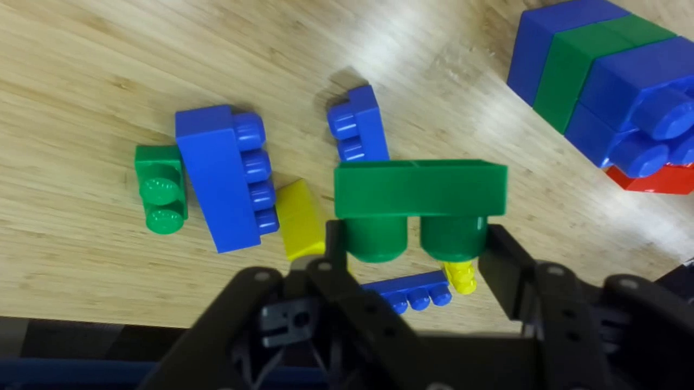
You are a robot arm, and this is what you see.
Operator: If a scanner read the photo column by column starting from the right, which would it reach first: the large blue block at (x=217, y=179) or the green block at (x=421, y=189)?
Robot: the green block
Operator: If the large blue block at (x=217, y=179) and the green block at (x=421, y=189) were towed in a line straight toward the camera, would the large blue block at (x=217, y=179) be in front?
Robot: no
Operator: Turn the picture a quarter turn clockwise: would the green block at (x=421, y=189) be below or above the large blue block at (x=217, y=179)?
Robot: below
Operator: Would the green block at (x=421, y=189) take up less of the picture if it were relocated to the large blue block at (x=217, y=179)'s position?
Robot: yes
